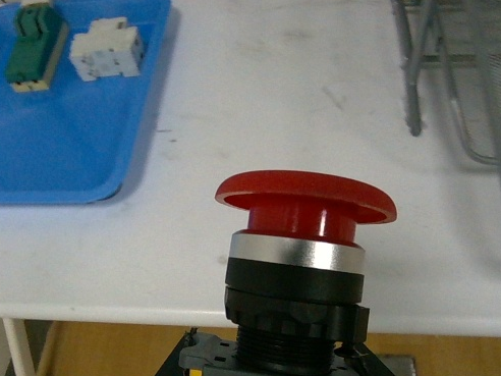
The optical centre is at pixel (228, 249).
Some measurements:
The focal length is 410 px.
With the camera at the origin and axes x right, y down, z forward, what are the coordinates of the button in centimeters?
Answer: (1.5, -1.0, 7.8)
